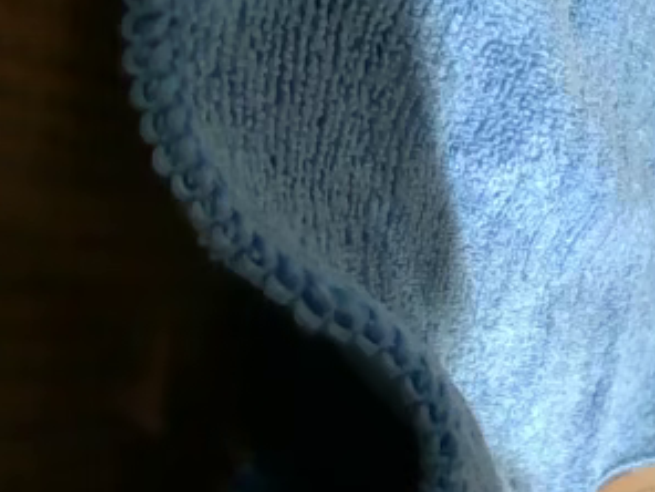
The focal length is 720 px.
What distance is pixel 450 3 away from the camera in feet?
0.325

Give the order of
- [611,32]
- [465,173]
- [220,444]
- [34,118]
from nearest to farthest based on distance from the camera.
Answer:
[34,118] < [220,444] < [465,173] < [611,32]

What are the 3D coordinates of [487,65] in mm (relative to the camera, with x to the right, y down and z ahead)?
(25, -27, 109)

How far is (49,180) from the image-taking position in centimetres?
6.8

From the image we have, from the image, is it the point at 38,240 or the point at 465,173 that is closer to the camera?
the point at 38,240

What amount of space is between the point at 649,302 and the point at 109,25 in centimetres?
16.8

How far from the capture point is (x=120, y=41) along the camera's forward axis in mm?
69

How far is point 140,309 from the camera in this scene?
0.258ft

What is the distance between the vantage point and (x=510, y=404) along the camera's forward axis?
0.482 feet

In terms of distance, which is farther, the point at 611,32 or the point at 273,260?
the point at 611,32

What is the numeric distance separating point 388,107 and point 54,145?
0.146 feet

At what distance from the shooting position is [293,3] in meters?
0.082

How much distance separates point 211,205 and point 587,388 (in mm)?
135

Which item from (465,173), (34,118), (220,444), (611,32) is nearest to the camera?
(34,118)

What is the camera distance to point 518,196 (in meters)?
0.125

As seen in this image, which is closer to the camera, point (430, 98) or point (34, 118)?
point (34, 118)

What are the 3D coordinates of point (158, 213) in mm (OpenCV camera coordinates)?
(-17, -3, 77)

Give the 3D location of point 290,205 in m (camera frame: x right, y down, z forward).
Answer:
(-0.004, -0.005, 0.088)

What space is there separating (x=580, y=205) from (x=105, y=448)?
0.337 ft

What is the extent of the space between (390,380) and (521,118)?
61 millimetres

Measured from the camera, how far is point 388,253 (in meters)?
0.104

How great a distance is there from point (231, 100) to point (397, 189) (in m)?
0.032

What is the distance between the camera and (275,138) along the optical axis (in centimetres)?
8.4
